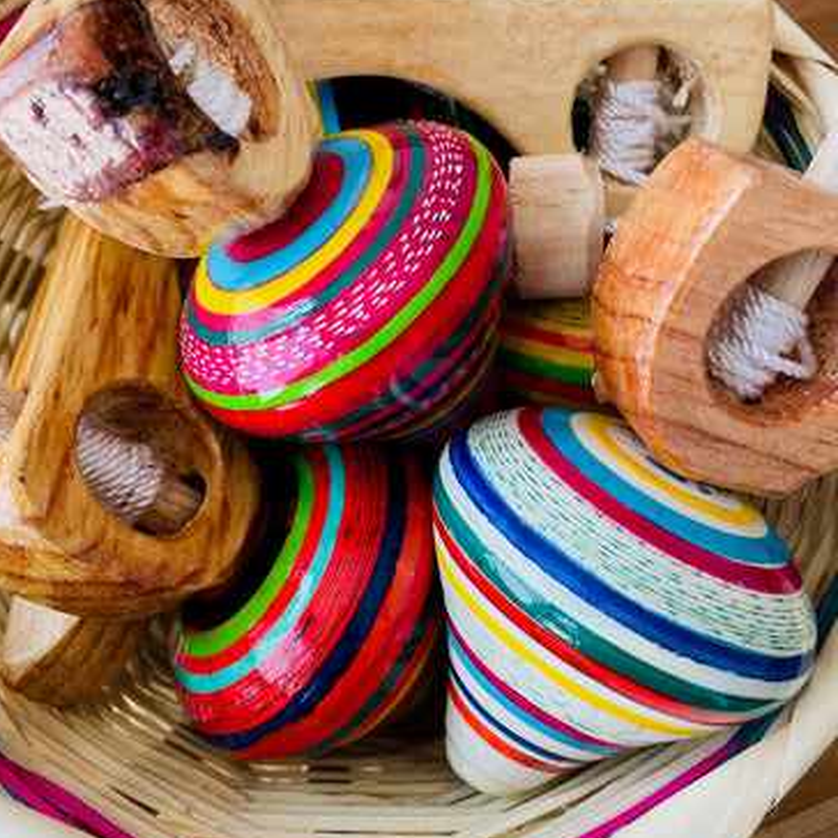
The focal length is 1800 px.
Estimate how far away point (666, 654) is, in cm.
27.9
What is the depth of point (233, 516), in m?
0.313
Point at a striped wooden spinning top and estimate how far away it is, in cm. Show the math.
Position in the image: (602, 597)
Endpoints: (436, 514), (790, 694)
Apparent size = √((790 − 436)² + (694 − 514)²) = 397 px
True size ≈ 6.3 cm
Distance from the camera = focal length × true size ÷ apparent size = 1800 × 6.3 ÷ 397 = 28.6 cm
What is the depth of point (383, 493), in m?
0.314
